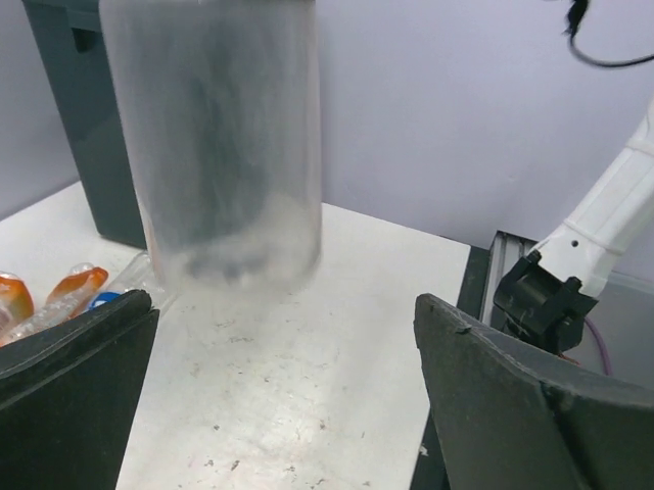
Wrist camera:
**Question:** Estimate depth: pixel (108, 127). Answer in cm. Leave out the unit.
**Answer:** 52.9

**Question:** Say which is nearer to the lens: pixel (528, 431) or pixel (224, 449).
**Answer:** pixel (528, 431)

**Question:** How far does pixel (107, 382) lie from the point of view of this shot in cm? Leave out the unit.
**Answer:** 10.8

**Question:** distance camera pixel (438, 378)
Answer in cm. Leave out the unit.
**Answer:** 12.5

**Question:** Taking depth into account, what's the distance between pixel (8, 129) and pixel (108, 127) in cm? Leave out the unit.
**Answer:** 25.3

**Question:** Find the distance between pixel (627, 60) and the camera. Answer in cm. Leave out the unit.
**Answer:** 61.6

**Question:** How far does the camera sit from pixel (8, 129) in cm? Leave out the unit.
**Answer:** 64.7

